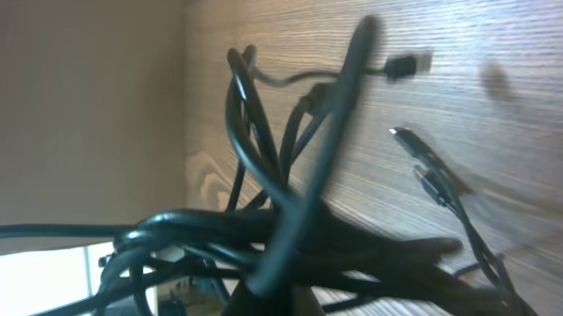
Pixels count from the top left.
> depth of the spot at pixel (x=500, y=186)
About 0.205 m
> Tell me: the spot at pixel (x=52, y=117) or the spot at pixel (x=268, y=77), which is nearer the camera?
The spot at pixel (x=268, y=77)
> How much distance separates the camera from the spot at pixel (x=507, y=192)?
About 0.202 m
